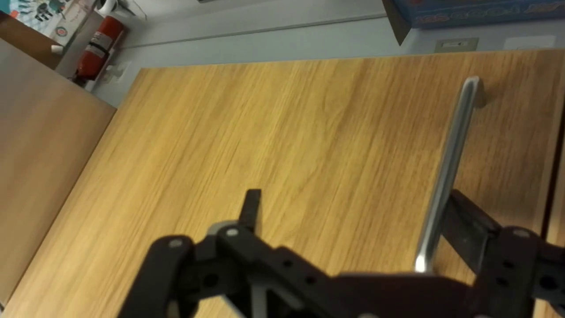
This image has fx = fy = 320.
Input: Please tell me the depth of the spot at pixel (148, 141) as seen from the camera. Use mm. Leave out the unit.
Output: 363
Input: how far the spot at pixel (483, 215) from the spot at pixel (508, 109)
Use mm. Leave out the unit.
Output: 86
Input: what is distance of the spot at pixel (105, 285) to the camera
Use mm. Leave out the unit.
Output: 300
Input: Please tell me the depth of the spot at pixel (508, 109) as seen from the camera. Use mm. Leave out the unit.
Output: 180
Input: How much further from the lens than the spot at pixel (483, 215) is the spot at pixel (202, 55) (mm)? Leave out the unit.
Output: 1001
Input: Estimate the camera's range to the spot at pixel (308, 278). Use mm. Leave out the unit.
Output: 86
